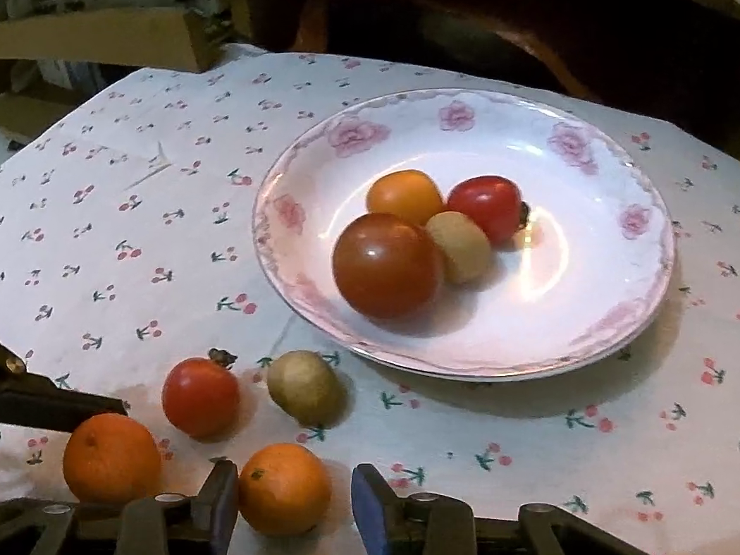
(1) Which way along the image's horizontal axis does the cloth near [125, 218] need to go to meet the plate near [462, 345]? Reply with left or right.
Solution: right
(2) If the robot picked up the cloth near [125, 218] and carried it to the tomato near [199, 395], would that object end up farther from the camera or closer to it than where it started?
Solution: closer
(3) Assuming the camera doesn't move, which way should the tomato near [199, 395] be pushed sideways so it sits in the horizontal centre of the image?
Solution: right
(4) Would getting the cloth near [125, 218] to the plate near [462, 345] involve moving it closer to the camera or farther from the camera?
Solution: closer
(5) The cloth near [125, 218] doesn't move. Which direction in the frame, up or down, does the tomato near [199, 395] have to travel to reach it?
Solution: up
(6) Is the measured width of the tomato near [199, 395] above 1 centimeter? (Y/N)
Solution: Y
